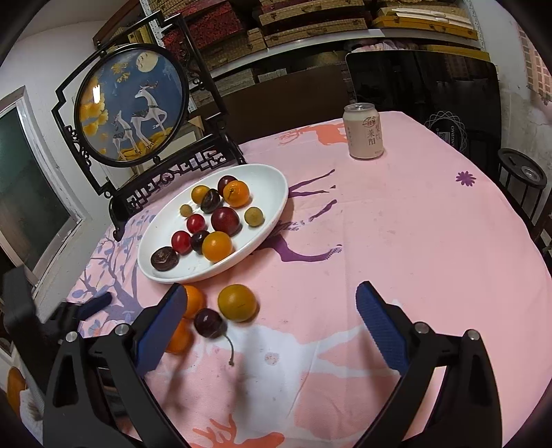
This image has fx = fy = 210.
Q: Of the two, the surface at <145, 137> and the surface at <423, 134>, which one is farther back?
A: surface at <145, 137>
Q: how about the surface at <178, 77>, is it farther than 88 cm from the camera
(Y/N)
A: N.
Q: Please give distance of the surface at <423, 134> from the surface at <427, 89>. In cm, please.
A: 196.5
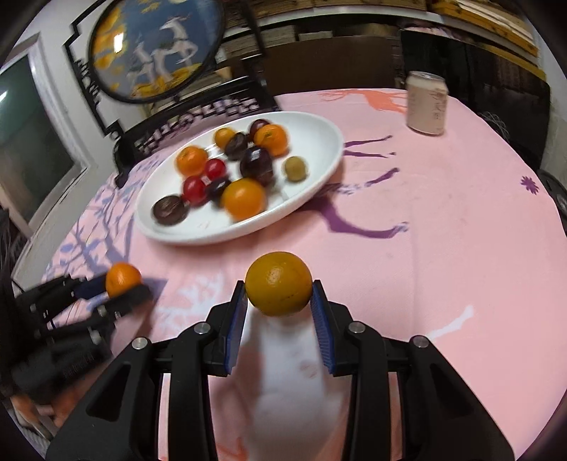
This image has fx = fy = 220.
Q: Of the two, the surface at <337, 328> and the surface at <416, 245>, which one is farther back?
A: surface at <416, 245>
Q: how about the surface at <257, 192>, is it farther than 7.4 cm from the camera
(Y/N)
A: Y.
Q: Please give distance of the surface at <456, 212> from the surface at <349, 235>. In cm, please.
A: 10.9
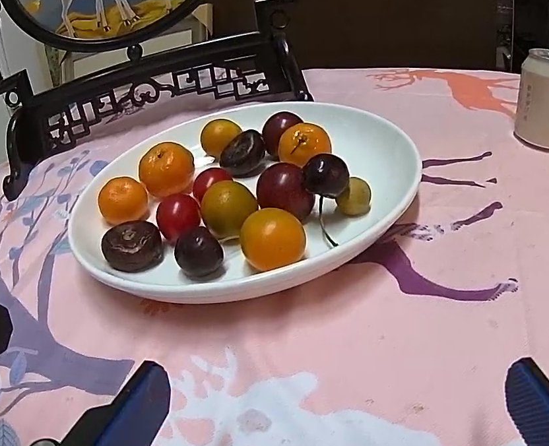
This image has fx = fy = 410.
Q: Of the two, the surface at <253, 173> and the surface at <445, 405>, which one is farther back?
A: surface at <253, 173>
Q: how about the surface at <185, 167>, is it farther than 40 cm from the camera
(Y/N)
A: N.
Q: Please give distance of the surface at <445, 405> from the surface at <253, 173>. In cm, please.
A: 23.6
